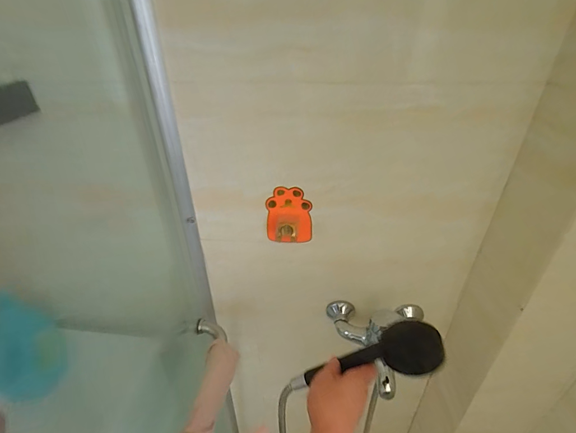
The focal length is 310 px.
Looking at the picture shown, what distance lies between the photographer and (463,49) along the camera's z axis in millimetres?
436

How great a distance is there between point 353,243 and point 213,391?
37.1cm

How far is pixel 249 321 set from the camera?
0.749 m

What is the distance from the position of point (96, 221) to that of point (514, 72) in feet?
2.833

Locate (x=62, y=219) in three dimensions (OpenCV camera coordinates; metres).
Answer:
(-0.533, 0.006, 0.732)

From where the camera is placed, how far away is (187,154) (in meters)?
0.548

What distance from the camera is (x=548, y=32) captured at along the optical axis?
1.310 ft

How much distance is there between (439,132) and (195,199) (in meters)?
0.446

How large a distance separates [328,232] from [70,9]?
56.6 centimetres

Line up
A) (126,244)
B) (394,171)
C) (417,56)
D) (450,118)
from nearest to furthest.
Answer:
(417,56) < (450,118) < (394,171) < (126,244)

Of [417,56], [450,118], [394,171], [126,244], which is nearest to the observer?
[417,56]

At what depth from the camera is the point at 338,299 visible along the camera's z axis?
2.298ft

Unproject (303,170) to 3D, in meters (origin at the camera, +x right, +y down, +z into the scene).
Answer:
(0.027, -0.081, 0.548)

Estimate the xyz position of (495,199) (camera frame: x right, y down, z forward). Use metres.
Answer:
(0.362, -0.029, 0.541)

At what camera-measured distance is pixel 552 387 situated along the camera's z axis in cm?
55.0

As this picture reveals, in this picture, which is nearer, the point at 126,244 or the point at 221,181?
the point at 221,181

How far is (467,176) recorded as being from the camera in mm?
530

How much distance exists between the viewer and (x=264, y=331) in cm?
75.7

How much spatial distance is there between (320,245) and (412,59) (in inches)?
14.15

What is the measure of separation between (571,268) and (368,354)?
0.989 feet

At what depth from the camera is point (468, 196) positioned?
549mm

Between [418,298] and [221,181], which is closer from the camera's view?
[221,181]

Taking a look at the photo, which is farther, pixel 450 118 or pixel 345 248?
pixel 345 248
